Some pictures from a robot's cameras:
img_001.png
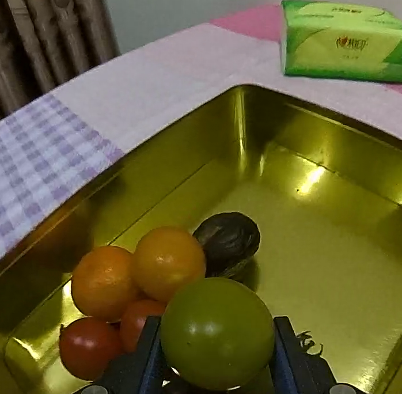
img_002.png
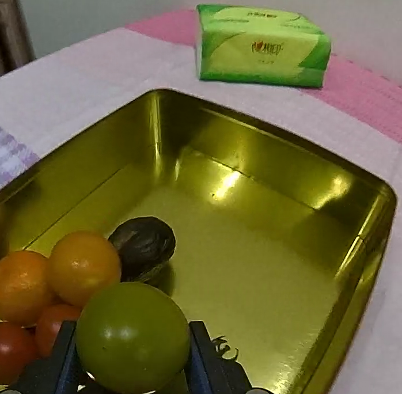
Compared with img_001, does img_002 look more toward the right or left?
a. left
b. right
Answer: b
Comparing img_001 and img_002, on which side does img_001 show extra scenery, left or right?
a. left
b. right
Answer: a
